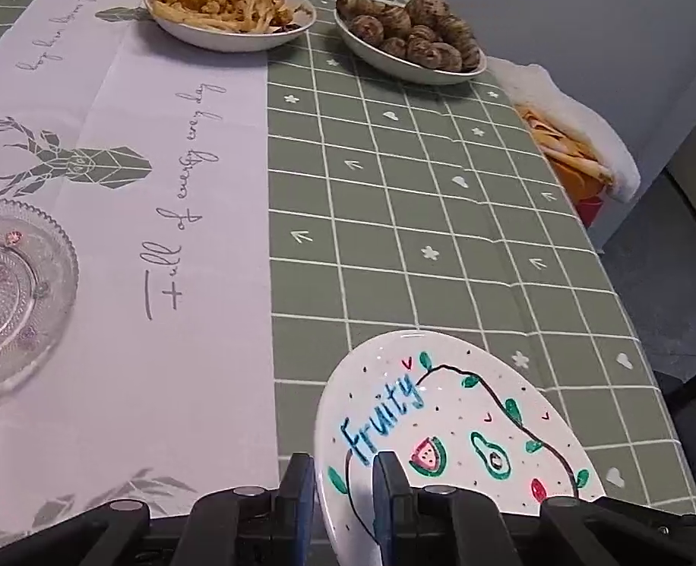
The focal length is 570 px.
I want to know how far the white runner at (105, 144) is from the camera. 0.408 m
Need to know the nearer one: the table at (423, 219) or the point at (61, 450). the point at (61, 450)
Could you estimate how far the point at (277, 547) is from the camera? 0.096 m
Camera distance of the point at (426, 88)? 0.610 m
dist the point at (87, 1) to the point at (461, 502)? 0.686 m
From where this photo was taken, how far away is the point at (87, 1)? 0.565 m
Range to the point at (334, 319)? 0.359 m
